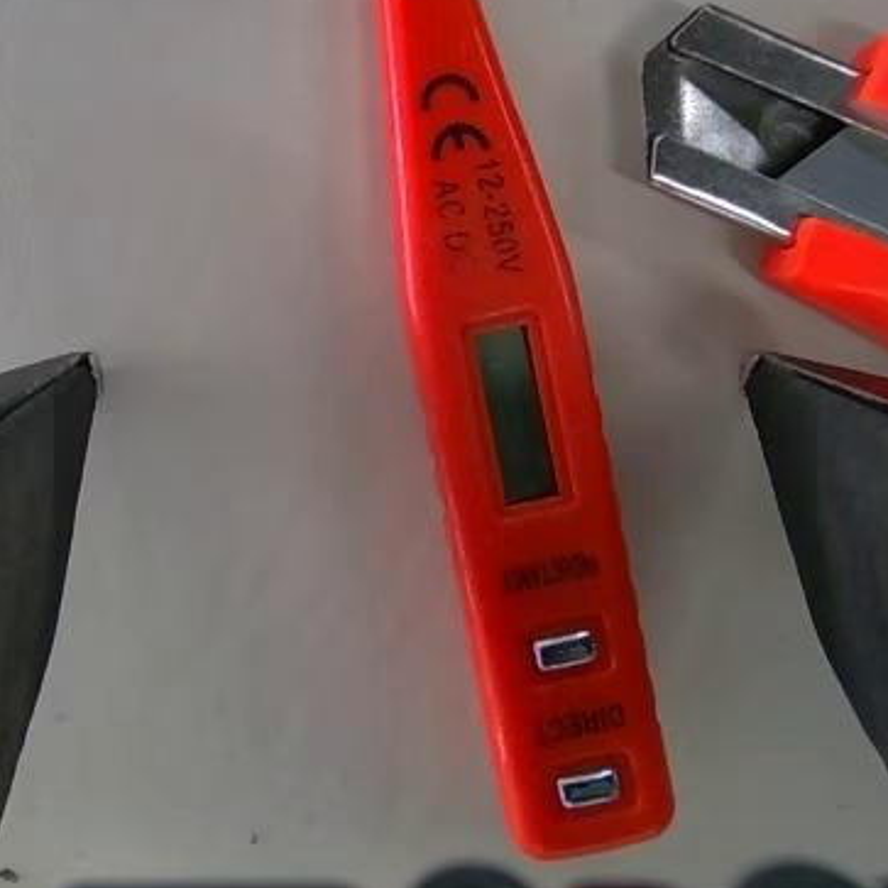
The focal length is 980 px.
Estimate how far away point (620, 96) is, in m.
0.100
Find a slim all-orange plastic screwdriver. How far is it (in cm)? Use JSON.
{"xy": [507, 370], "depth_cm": 9.3}
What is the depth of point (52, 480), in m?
0.088
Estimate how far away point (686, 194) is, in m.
0.098
